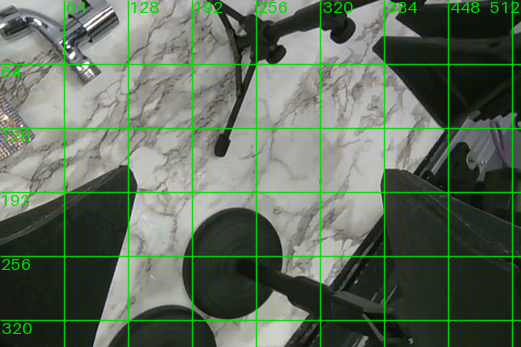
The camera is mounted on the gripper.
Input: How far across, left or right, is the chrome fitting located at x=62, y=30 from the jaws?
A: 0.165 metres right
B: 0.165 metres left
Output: B
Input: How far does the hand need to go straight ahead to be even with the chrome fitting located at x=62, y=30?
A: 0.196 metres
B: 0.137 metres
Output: A
